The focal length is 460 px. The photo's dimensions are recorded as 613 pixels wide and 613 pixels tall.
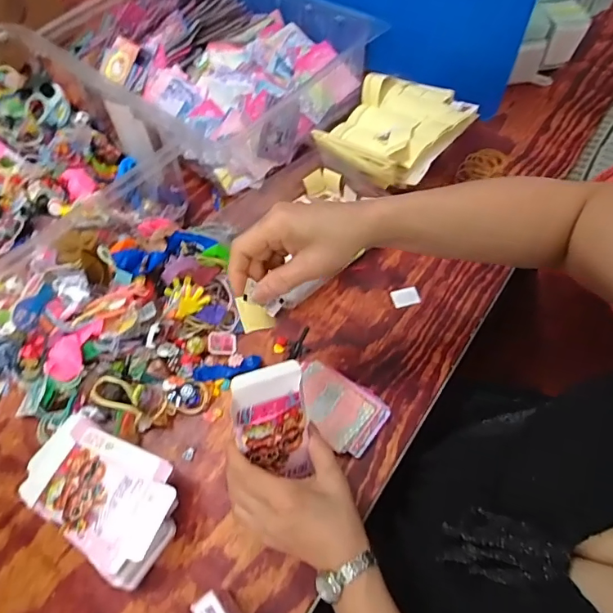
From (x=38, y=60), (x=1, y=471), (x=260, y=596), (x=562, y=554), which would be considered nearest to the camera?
(x=562, y=554)

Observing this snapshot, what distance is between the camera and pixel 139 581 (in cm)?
43.4

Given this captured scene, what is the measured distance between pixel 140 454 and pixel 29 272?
0.30 metres

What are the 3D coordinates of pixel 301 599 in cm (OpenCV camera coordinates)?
(-0.5, 27.4, 43.3)

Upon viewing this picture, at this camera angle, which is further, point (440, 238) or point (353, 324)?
point (353, 324)

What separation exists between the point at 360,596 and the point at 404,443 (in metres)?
0.17

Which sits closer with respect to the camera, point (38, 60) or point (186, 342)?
point (186, 342)

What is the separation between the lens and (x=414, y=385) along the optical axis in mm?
527

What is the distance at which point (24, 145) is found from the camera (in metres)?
0.64

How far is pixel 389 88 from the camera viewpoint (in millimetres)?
672

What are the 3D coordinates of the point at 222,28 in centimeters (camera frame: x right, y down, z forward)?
(-13.4, -44.6, 74.2)

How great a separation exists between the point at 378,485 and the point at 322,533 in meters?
0.13

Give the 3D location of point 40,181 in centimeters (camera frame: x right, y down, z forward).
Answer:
(-35.7, -16.8, 62.2)

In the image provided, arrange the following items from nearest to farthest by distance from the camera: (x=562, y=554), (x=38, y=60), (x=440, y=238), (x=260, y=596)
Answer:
(x=562, y=554) < (x=440, y=238) < (x=260, y=596) < (x=38, y=60)

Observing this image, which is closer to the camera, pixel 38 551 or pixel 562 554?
pixel 562 554

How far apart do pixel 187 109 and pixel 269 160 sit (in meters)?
0.14

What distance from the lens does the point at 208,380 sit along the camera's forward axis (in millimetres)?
534

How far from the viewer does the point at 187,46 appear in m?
0.71

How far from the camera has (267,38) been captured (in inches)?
28.72

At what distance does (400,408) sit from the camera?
51.5 centimetres

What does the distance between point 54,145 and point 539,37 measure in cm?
74.0

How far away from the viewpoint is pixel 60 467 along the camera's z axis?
0.45 metres

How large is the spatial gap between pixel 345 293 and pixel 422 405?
168mm
